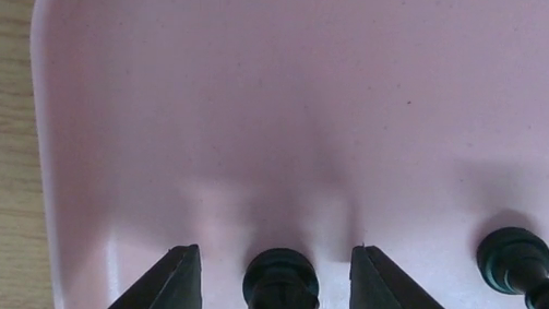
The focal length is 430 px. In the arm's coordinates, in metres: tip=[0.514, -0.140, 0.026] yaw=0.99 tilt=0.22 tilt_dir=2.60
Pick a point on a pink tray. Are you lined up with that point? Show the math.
Pink tray: at (320, 62)
Where the gripper would land: (277, 272)
Gap right in the picture ≈ 0.009 m
Gap up in the picture ≈ 0.047 m
Picture right, in the arm's axes = (cos(yaw), sin(yaw)) = (cos(0.99), sin(0.99)) = (0.549, 0.836)
Picture up, in the arm's axes = (-sin(yaw), cos(yaw)) = (-0.836, 0.549)
Move = gap right · picture right + gap up · picture up = 0.009 · (0.549, 0.836) + 0.047 · (-0.836, 0.549) = (-0.034, 0.033) m
Target = tip + move = (0.514, -0.140) + (-0.034, 0.033) = (0.480, -0.107) m
Distance to move = √((-0.034)² + 0.033²) = 0.047 m
Lined up (within 0.02 m)? 0.047 ≥ 0.02, so no
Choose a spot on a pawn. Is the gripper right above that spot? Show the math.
Pawn: at (514, 259)
Where the gripper would land: (277, 272)
Gap right in the picture ≈ 0.052 m
Gap up in the picture ≈ 0.004 m
Picture right, in the arm's axes = (cos(yaw), sin(yaw)) = (cos(0.99), sin(0.99)) = (0.549, 0.836)
Picture up, in the arm's axes = (-sin(yaw), cos(yaw)) = (-0.836, 0.549)
Move = gap right · picture right + gap up · picture up = 0.052 · (0.549, 0.836) + 0.004 · (-0.836, 0.549) = (0.025, 0.046) m
Target = tip + move = (0.514, -0.140) + (0.025, 0.046) = (0.539, -0.094) m
Distance to move = √(0.025² + 0.046²) = 0.052 m
Lined up (within 0.02 m)? 0.052 ≥ 0.02, so no
